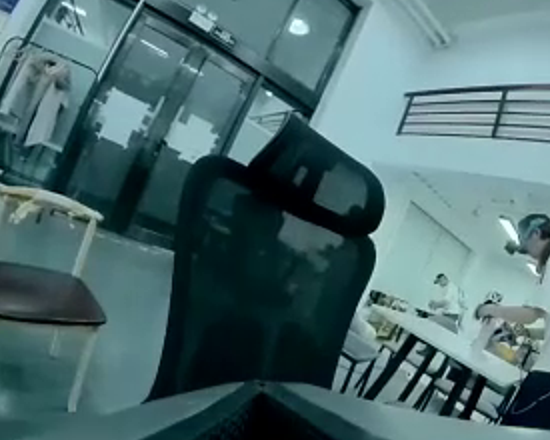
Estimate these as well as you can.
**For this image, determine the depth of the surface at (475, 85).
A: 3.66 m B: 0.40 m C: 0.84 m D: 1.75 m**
A

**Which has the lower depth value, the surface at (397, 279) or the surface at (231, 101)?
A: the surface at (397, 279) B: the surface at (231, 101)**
B

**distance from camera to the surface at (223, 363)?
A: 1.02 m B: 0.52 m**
B

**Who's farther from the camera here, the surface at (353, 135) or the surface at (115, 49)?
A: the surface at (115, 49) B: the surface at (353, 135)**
B

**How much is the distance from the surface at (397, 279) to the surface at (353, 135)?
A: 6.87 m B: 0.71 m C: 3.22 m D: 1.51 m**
C

